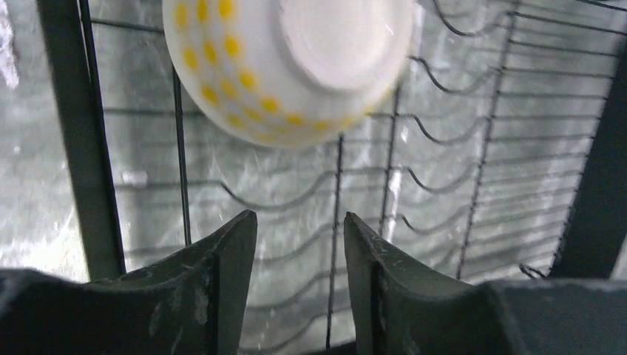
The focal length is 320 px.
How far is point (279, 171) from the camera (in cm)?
20.6
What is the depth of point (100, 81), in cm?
15.5
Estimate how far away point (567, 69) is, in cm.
29.2
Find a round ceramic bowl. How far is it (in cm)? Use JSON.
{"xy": [290, 64], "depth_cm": 11.0}
